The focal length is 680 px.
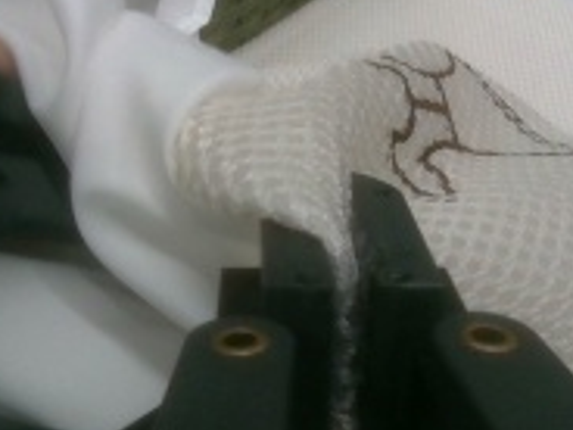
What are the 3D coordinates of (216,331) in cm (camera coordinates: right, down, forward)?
(-0.8, 1.2, 7.3)

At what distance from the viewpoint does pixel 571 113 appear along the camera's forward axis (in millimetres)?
330

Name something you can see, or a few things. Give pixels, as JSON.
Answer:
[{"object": "white garment", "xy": [73, 10]}]

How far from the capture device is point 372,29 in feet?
1.19

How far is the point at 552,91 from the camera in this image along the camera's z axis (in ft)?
1.11

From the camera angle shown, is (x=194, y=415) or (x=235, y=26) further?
(x=235, y=26)

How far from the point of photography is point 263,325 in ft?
0.24

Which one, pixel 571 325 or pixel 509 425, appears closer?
pixel 509 425

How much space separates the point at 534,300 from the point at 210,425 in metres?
0.12

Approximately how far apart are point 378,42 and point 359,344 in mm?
296

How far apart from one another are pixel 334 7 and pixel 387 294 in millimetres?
321

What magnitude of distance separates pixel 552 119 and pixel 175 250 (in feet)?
0.83

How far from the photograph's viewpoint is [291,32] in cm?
36.0

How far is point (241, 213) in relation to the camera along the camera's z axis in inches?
4.08

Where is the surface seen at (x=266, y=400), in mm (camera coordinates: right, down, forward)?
(-2, 17, 63)

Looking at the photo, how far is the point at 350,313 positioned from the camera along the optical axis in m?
0.09

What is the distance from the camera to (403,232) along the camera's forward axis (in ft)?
0.30
